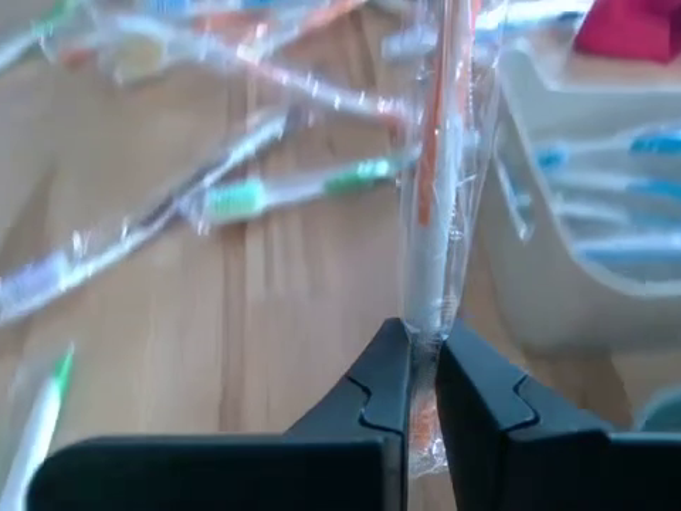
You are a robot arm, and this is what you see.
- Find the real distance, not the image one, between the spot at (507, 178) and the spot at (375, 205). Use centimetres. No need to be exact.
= 9
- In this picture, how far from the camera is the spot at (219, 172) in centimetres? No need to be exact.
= 26
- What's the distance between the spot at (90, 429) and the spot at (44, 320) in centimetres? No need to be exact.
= 6
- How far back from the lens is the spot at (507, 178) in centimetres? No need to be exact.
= 19
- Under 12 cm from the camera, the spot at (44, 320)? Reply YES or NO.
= NO
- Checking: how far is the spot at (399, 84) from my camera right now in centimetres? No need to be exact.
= 32
